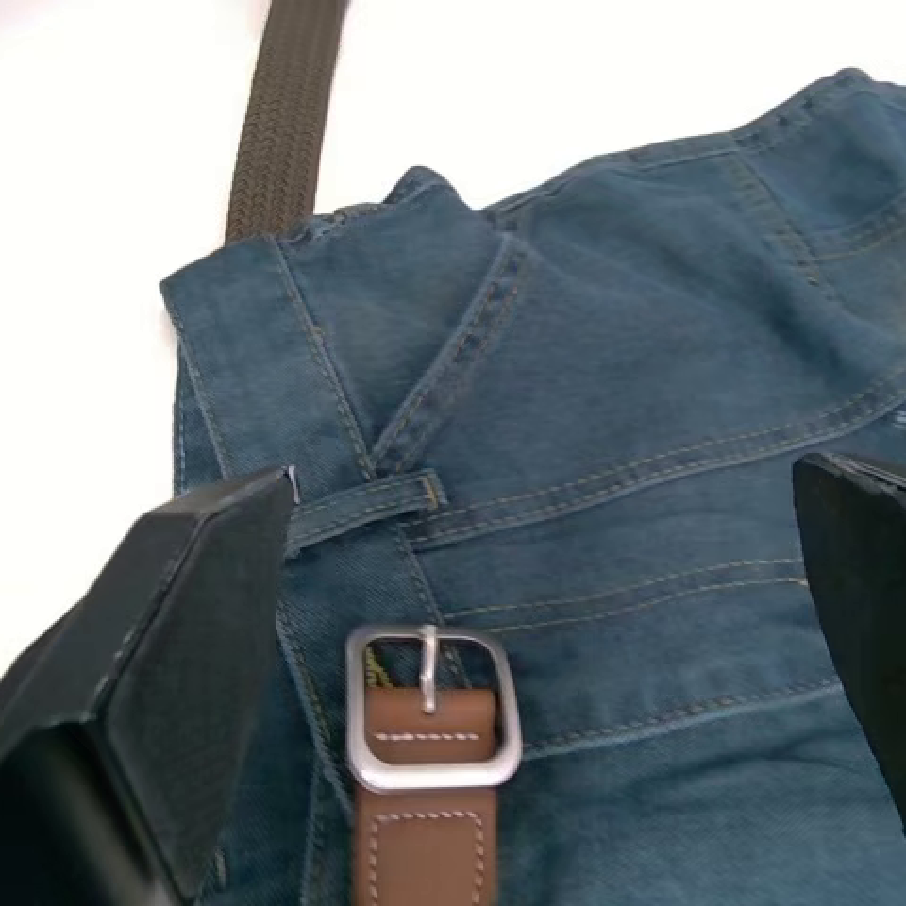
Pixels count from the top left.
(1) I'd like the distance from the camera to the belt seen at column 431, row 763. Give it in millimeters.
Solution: 146 millimeters from the camera.
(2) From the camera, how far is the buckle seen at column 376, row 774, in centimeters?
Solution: About 14.2 centimeters from the camera.
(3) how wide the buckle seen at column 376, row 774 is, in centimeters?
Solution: That'd be about 3.4 centimeters.
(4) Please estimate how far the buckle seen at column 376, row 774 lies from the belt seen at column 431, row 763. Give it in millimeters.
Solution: Roughly 11 millimeters.
